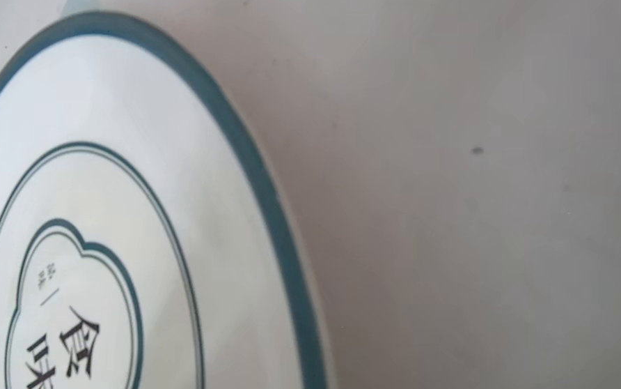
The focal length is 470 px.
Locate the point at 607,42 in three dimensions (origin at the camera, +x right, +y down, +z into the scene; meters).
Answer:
(0.039, -0.019, 0.082)

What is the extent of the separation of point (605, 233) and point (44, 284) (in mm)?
130

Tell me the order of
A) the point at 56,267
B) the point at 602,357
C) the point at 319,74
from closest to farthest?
1. the point at 602,357
2. the point at 319,74
3. the point at 56,267

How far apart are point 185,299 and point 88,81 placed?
60 mm

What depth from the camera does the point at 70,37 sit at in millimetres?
116

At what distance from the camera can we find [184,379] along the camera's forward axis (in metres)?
0.095

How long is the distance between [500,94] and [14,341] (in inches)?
5.69

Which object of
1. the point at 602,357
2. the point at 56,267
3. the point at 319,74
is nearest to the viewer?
the point at 602,357

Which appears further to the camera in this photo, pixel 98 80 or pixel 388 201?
pixel 98 80

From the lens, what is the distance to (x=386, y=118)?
94 millimetres

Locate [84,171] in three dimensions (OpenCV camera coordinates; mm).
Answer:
(-61, -6, 119)

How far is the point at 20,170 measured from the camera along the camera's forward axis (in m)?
0.135

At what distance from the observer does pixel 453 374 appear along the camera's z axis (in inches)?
3.29

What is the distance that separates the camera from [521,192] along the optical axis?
0.273 feet

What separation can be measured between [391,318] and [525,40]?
0.046 meters

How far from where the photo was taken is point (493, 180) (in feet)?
0.280

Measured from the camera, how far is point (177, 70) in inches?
3.86

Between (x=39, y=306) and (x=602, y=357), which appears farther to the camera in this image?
(x=39, y=306)

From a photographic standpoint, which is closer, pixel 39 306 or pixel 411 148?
pixel 411 148

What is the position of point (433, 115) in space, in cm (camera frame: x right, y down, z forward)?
(1.9, -1.2, 9.1)

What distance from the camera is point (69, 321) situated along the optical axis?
4.64 inches

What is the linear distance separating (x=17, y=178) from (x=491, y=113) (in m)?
0.131

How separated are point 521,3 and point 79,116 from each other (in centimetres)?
9.8
